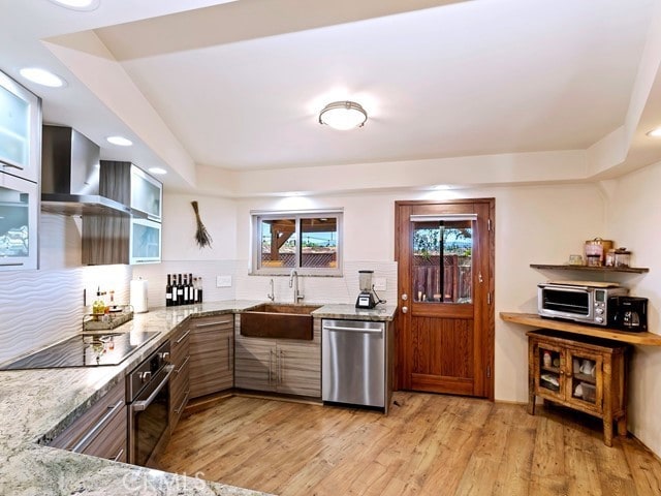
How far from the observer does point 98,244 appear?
2650mm

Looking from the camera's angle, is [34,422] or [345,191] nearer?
[34,422]

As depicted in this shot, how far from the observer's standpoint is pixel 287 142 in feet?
9.99

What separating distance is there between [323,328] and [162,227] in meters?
2.04

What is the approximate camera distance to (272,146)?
10.4 feet

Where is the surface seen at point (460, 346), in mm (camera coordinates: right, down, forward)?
(1322, 1006, 3680)

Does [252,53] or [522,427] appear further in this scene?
[522,427]

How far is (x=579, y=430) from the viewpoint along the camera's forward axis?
9.68ft

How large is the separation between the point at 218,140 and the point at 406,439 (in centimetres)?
284

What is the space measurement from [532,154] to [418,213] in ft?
3.77

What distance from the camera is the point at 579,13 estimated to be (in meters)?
1.43

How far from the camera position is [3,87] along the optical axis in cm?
145

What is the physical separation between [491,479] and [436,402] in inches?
47.7

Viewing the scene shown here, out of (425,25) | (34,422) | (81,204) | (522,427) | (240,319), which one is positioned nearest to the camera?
(34,422)

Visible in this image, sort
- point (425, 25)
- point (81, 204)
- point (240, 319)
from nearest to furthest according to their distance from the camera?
point (425, 25) < point (81, 204) < point (240, 319)

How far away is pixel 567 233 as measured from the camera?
11.2 feet

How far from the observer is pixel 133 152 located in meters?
2.51

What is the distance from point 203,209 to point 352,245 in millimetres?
1729

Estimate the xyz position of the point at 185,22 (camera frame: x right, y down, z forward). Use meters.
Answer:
(-0.62, -0.96, 1.53)

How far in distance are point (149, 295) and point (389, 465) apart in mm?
2766

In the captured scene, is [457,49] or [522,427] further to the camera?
[522,427]

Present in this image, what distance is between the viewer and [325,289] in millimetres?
4031

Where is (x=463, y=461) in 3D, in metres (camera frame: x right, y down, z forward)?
(0.93, 1.49, 2.52)
